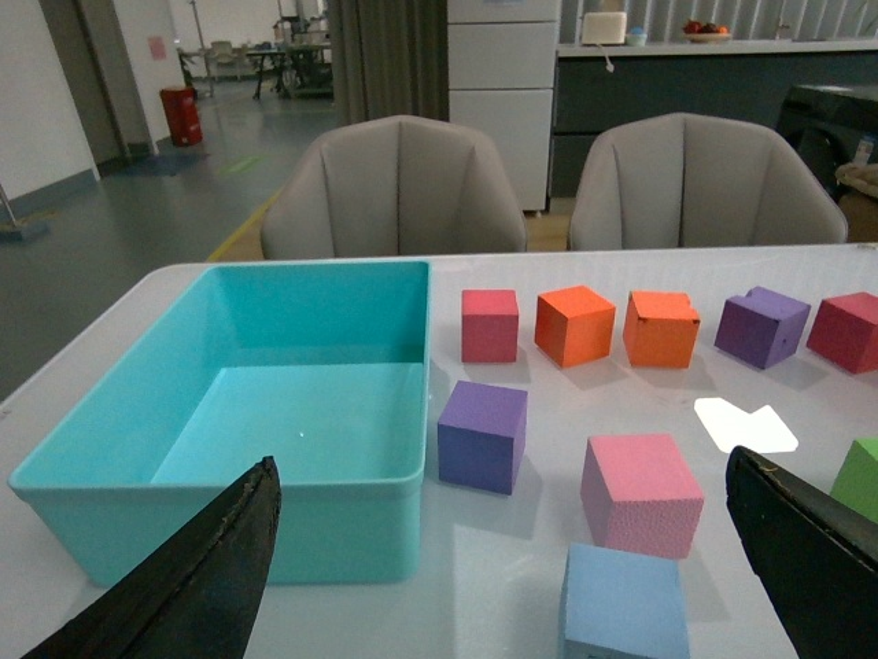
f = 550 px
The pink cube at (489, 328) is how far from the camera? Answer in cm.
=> It's 56.3 cm away.
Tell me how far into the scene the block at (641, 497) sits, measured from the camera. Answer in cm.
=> The block at (641, 497) sits about 33.6 cm away.
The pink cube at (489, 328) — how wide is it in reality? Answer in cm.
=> Around 5.6 cm, I'd say.
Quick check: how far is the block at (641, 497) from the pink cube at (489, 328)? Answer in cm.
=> Roughly 26.2 cm in a straight line.
